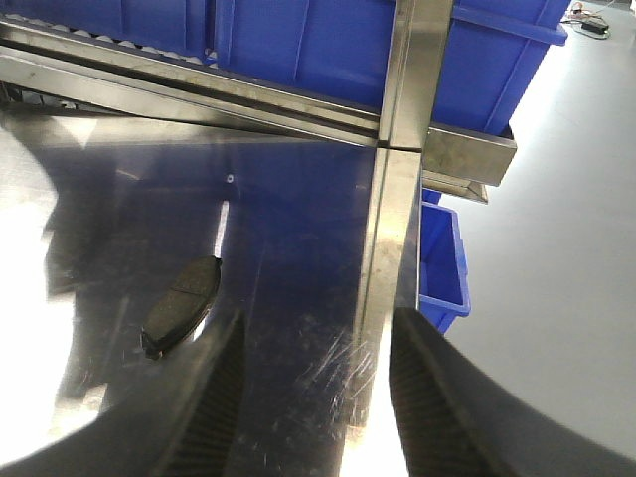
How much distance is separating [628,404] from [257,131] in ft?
3.933

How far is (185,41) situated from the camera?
0.766 m

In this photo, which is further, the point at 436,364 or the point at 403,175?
the point at 403,175

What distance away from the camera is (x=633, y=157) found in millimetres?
2223

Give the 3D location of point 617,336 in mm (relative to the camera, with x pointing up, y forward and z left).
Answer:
(-328, 1428, -865)

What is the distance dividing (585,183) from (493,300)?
0.869 meters

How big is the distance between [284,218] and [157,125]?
27.6 cm

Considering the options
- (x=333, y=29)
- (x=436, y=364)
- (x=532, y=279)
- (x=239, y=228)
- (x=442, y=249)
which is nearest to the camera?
(x=436, y=364)

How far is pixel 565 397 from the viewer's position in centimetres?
127.6

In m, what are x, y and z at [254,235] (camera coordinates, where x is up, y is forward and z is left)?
(-0.013, 0.507, 0.065)

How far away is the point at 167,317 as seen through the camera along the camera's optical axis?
399 mm

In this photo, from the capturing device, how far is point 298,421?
34.5cm

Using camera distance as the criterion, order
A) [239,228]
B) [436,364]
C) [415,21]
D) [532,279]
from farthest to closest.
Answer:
1. [532,279]
2. [415,21]
3. [239,228]
4. [436,364]

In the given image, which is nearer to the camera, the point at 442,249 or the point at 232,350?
the point at 232,350

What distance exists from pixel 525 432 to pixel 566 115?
2822 mm

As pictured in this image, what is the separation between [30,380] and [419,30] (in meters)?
0.516

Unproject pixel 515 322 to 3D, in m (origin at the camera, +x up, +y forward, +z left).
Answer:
(-0.295, 1.460, -0.584)

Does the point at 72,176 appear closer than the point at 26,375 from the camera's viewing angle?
No

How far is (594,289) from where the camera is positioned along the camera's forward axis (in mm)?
1575

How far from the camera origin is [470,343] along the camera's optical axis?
140.1 cm

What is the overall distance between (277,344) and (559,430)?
340 mm

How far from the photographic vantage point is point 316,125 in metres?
0.697

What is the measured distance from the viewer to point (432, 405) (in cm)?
8.8
